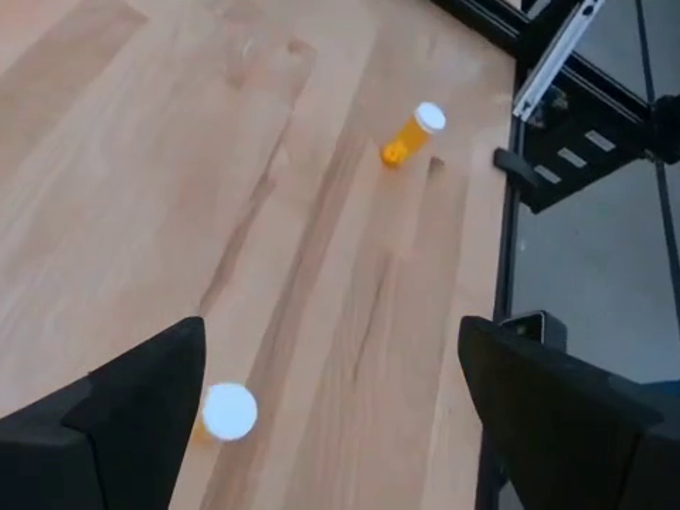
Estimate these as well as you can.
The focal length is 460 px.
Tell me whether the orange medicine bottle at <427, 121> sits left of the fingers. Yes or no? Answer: no
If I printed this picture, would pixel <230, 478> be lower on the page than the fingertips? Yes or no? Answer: yes
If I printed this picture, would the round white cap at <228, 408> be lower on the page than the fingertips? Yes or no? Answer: yes
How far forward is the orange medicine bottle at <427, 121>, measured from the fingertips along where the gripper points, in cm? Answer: 28.9cm
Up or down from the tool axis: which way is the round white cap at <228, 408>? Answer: down
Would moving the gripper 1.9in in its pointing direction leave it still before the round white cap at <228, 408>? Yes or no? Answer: yes
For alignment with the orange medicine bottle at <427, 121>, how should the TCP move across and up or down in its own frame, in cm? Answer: 9.6cm right, then 3.4cm up
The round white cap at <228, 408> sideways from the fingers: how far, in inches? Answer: 1.6in left
